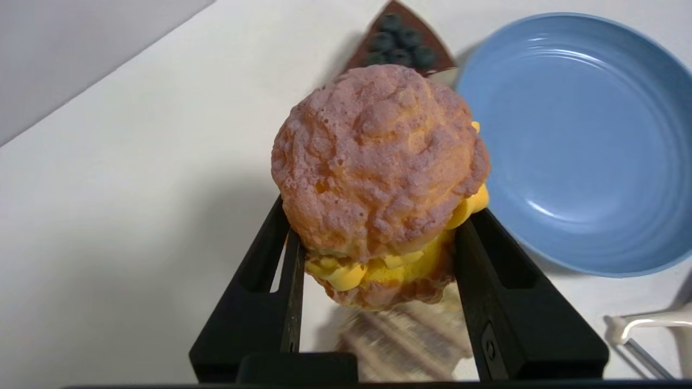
Q1. Distance of the plate seen at (584, 140) from the lens?
a) 26.7 centimetres b) 14.5 centimetres
A1. a) 26.7 centimetres

Q2. Pixel (651, 334) further away than the bun seen at (378, 167)?
a) Yes b) No
A2. a) Yes

Q3. How do pixel (535, 159) and pixel (379, 314) compare, which is closer to the camera?
a) pixel (379, 314) b) pixel (535, 159)
A3. a) pixel (379, 314)

Q4. pixel (515, 122) further than 20 centimetres from cam
a) Yes b) No
A4. a) Yes

Q5. Tell me the distance between pixel (666, 289) and the bun seen at (378, 167).
a) 16.6 centimetres b) 77.2 centimetres c) 46.2 centimetres d) 27.7 centimetres
A5. d) 27.7 centimetres

